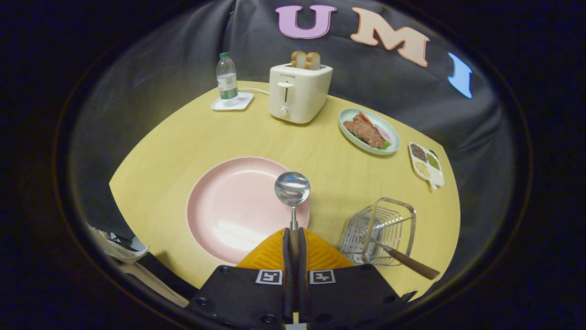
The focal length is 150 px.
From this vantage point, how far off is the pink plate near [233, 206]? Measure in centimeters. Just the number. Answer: 24.3
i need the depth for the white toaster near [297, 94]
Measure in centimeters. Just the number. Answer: 30.3
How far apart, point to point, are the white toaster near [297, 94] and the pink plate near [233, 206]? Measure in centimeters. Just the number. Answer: 30.3
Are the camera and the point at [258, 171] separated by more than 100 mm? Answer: yes
